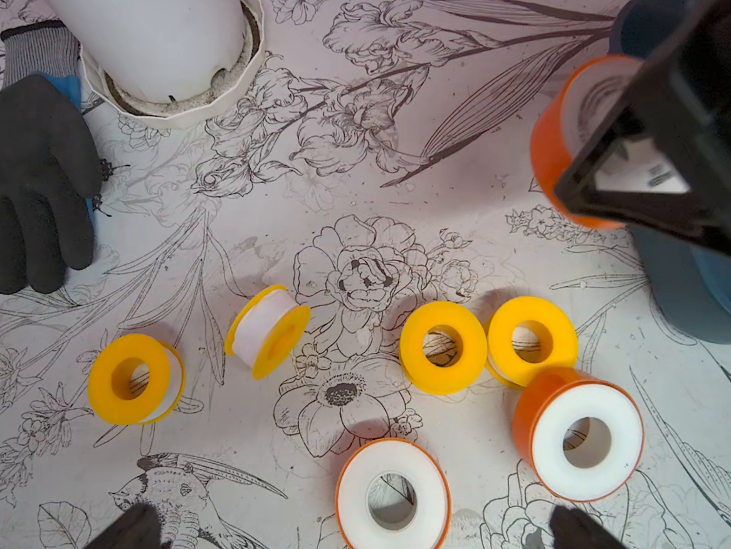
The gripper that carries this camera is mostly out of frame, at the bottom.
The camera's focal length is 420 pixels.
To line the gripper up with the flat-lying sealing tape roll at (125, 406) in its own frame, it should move 158 mm to the left and 107 mm down.
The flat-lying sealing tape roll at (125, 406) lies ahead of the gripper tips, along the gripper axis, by 160 mm.
